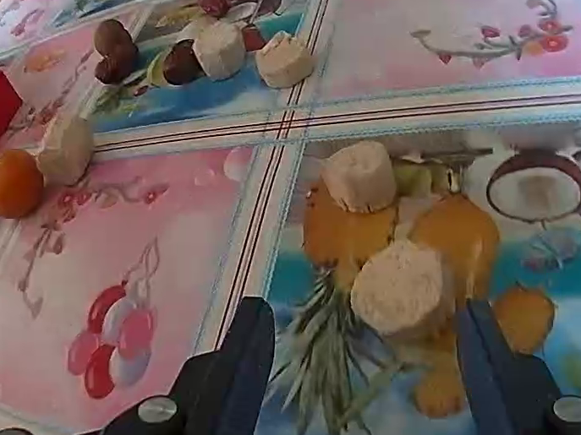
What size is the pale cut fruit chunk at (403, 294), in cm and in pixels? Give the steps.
Actual span ≈ 2.5 cm
Opposite edges: (375, 329), (438, 253)
Span in pixels = √((438 − 375)² + (329 − 253)²) = 99 px
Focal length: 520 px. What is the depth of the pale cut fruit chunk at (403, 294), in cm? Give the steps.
Distance from the camera = focal length × actual span ÷ span in pixels = 520 × 2.5 ÷ 99 = 13.1 cm
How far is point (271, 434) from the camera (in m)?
0.124
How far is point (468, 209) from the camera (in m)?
0.158
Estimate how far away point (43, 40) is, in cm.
35.6
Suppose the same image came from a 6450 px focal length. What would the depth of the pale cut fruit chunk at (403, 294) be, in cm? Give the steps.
Distance from the camera = focal length × actual span ÷ span in pixels = 6450 × 2.5 ÷ 99 = 162.9 cm
